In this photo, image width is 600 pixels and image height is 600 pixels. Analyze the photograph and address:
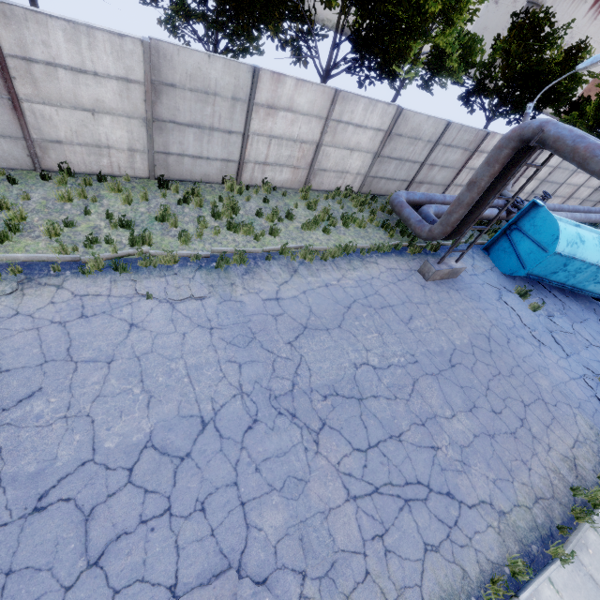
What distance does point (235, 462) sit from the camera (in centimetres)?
519

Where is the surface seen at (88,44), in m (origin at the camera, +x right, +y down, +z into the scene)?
(-4.85, -5.86, 6.89)

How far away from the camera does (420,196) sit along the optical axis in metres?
12.9

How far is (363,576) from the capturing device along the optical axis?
469cm

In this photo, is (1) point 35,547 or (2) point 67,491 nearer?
(1) point 35,547

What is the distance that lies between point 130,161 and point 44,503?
8865mm

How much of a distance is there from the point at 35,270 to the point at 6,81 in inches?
180

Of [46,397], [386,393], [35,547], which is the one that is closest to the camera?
[35,547]

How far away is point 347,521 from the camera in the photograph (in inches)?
201

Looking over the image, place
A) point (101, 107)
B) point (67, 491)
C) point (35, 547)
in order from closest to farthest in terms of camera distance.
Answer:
1. point (35, 547)
2. point (67, 491)
3. point (101, 107)

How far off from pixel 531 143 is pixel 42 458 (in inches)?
474

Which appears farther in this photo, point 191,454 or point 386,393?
point 386,393

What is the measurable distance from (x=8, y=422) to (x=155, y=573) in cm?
316

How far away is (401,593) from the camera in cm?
469

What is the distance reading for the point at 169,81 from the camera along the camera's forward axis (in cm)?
814

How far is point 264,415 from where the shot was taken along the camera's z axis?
19.3 feet

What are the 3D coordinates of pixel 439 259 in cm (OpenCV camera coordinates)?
(510, -150, 1100)

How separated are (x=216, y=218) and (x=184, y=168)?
231cm

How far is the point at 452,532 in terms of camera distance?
5.51 m

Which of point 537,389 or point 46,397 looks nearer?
point 46,397

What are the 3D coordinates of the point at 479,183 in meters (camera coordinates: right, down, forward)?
(5.40, -3.51, 9.03)

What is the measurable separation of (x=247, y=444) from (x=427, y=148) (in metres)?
14.1

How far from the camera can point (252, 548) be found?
177 inches
